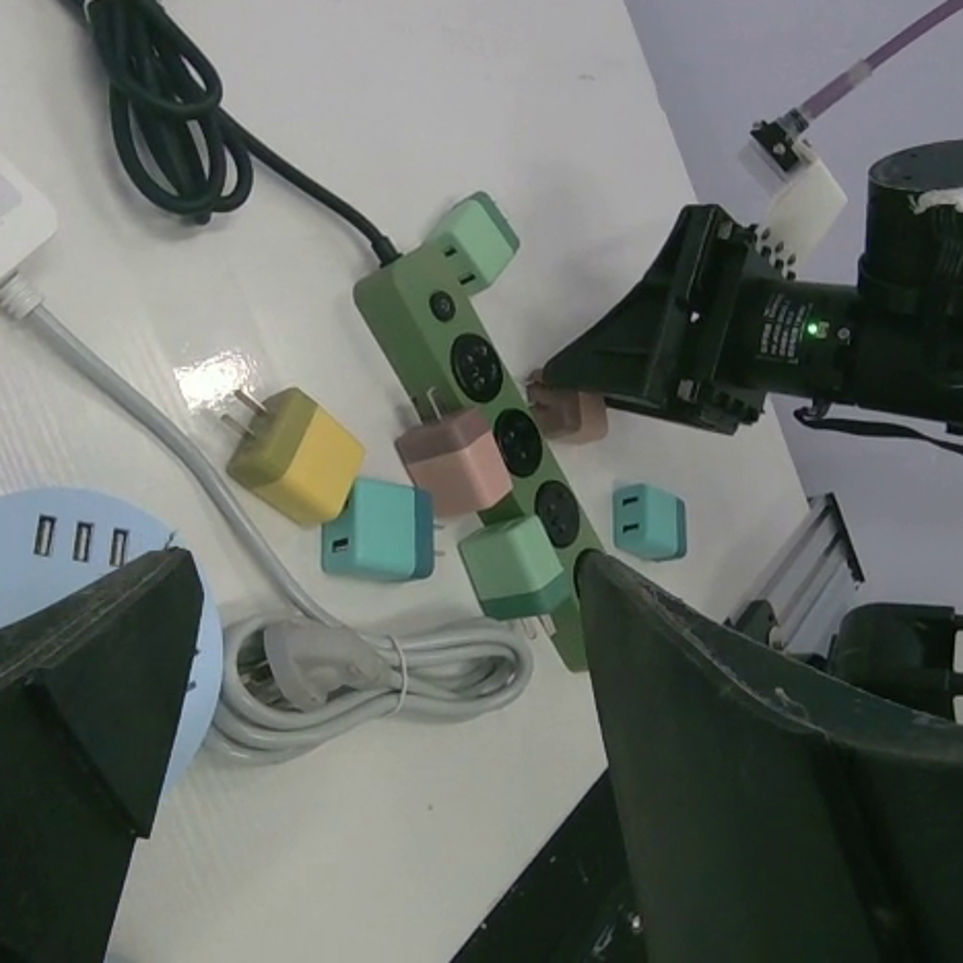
1. Suppose a haze effect is added that grows stronger toward the top of the picture; which of the yellow plug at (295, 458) or the green power strip looks hazier?
The green power strip
2. Which way, left or right in the camera's view, would the round blue socket hub move if kicked on the side turned toward the green power strip?
Left
3. From the camera's view, to catch the round blue socket hub before it topples sideways into the yellow plug, put the support on its left or right side?
Right
4. Where should a robot be, right or left of the yellow plug, to pull it away from the side edge of the picture it's nearest?
Right
5. Using top-left origin pixel coordinates, which of the green power strip or the yellow plug has the maximum vertical coordinate?
The yellow plug
